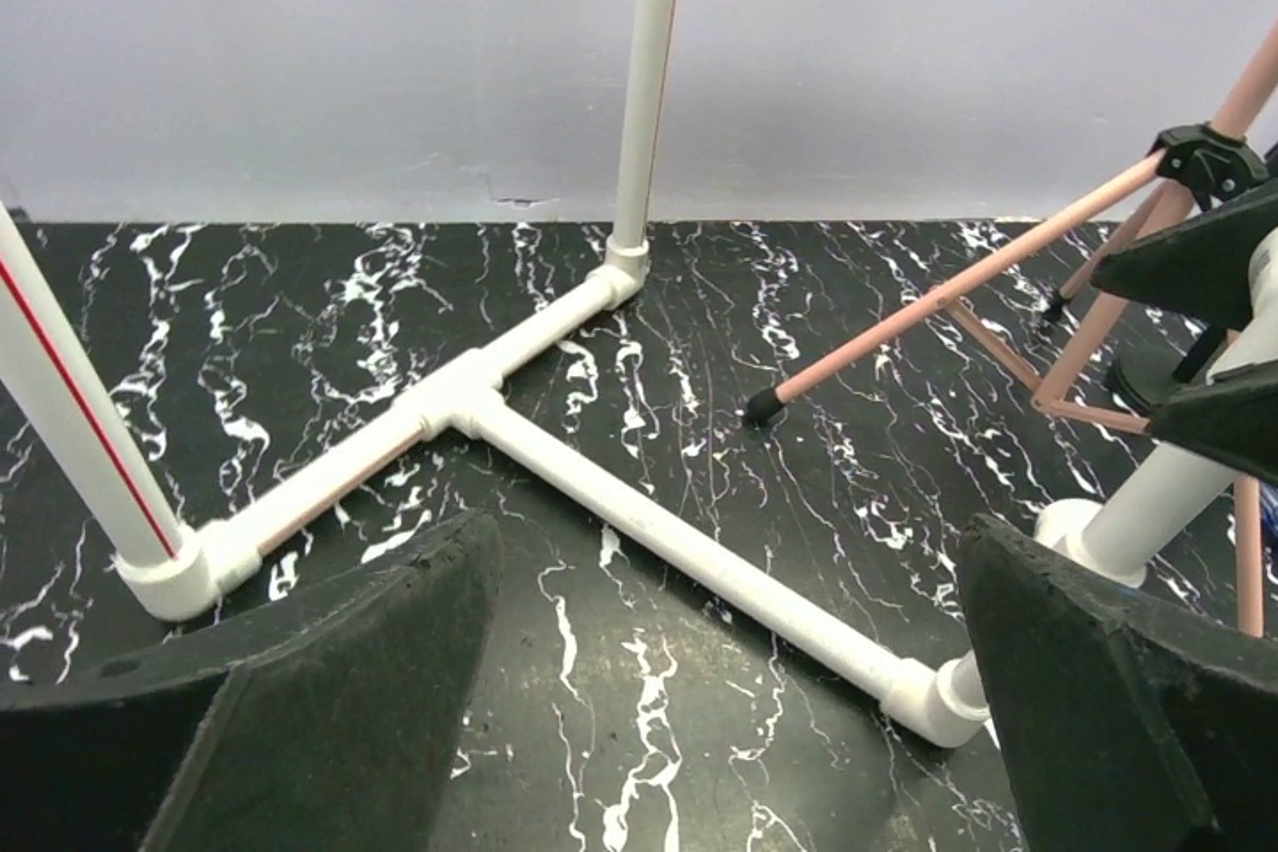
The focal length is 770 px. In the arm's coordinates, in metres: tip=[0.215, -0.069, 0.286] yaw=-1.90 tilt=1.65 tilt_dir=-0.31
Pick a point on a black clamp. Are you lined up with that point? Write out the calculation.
Black clamp: at (1209, 160)
Spot straight below the gripper: below the picture
Gap right in the picture ≈ 0.274 m
Gap up in the picture ≈ 0.314 m
Picture right, in the arm's axes = (cos(yaw), sin(yaw)) = (cos(-1.90), sin(-1.90)) = (-0.323, -0.946)
Picture up, in the arm's axes = (-sin(yaw), cos(yaw)) = (0.946, -0.323)
Move = gap right × picture right + gap up × picture up = 0.274 × (-0.323, -0.946) + 0.314 × (0.946, -0.323) = (0.209, -0.361) m
Goal = tip + move = (0.215, -0.069) + (0.209, -0.361) = (0.424, -0.430) m
Distance to move = √(0.209² + (-0.361)²) = 0.417 m
Lined up (within 0.02 m)? 0.417 ≥ 0.02, so no
